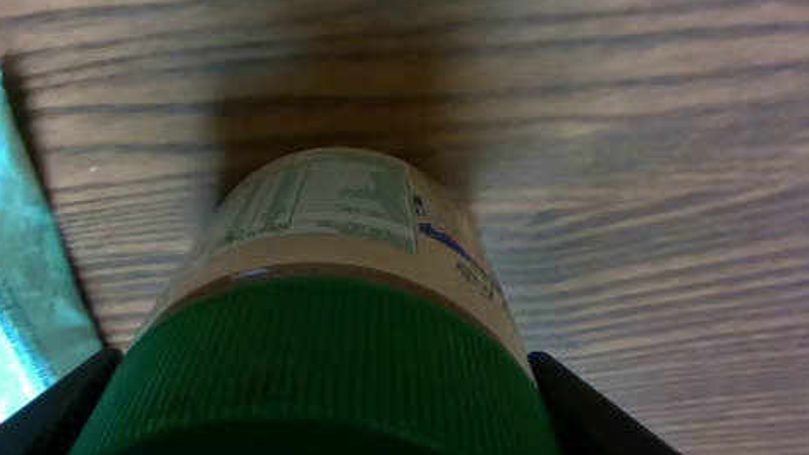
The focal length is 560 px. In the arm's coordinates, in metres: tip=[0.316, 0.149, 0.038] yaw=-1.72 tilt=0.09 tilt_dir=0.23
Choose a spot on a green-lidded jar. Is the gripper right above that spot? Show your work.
Green-lidded jar: at (325, 370)
Spot straight below the gripper: (336, 253)
Error right in the picture ≈ 0.000 m
Error up in the picture ≈ 0.025 m, after correcting for the viewing angle (in raw pixels, the point is below the landing spot)
Picture right, in the arm's axes = (cos(yaw), sin(yaw)) = (cos(-1.72), sin(-1.72)) = (-0.149, -0.989)
Picture up, in the arm's axes = (-sin(yaw), cos(yaw)) = (0.989, -0.149)
Move = error right × picture right + error up × picture up = 0.000 × (-0.149, -0.989) + 0.025 × (0.989, -0.149) = (0.025, -0.004) m
Target = tip + move = (0.316, 0.149) + (0.025, -0.004) = (0.341, 0.145) m
Length of the move = √(0.025² + (-0.004)²) = 0.025 m
Lined up (within 0.02 m)? 0.025 ≥ 0.02, so no
